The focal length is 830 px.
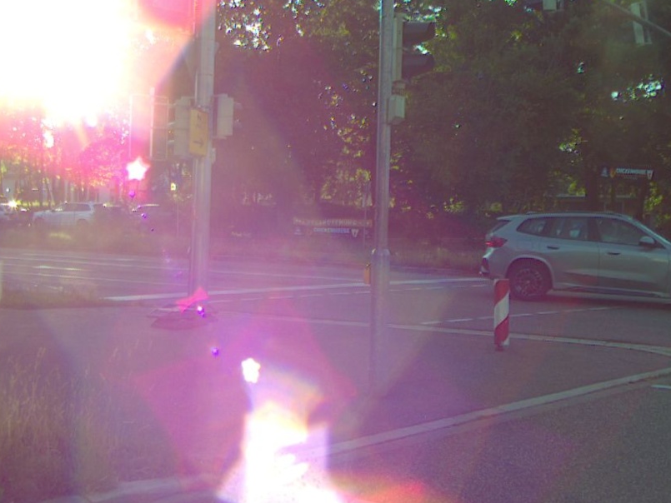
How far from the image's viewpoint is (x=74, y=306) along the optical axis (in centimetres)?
1211

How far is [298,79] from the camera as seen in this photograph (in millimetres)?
41675

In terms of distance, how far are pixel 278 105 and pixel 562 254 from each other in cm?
2375

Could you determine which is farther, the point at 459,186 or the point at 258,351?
the point at 459,186

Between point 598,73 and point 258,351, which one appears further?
point 598,73

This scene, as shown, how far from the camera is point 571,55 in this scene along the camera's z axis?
152ft

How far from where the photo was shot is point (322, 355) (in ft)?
29.4

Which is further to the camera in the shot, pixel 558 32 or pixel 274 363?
pixel 558 32

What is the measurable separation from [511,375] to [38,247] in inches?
792

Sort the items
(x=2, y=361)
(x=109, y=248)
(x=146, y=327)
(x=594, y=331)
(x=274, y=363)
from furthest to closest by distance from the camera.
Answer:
(x=109, y=248) → (x=594, y=331) → (x=146, y=327) → (x=274, y=363) → (x=2, y=361)

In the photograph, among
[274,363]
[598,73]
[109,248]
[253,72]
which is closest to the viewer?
[274,363]

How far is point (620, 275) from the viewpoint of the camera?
626 inches

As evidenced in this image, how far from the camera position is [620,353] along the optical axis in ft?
33.6

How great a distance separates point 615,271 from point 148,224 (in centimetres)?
3328

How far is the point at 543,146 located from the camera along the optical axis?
43.7 meters

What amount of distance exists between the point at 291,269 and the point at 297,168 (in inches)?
840

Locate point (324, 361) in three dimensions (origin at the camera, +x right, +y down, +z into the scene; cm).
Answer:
(-13, 107, 861)

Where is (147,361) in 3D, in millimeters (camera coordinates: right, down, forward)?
(-1816, 1035, 7895)

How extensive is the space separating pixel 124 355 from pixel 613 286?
10463 mm

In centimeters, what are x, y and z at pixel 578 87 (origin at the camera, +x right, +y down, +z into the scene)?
(1114, -750, 4250)

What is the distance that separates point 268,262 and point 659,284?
9972 mm

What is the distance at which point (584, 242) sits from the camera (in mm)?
16054

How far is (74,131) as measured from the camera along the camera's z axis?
5927cm
